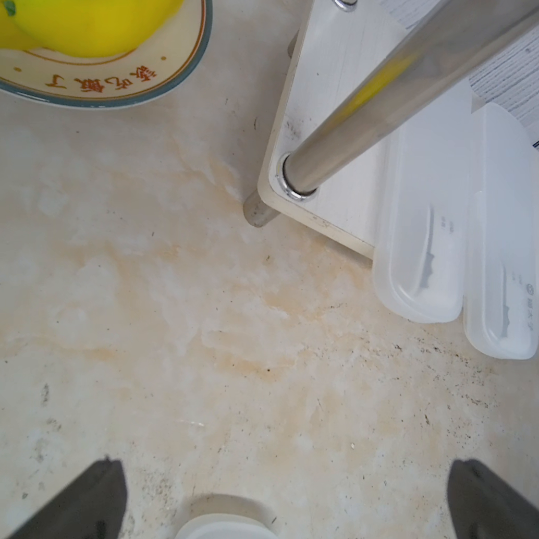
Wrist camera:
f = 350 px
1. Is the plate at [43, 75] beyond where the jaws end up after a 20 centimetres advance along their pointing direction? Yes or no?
no
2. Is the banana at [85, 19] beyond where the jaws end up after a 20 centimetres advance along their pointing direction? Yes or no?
no
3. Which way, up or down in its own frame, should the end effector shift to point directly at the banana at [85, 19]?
up
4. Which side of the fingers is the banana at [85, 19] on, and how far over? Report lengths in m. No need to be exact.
0.10 metres left
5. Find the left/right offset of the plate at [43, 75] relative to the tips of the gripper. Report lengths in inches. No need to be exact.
5 inches left
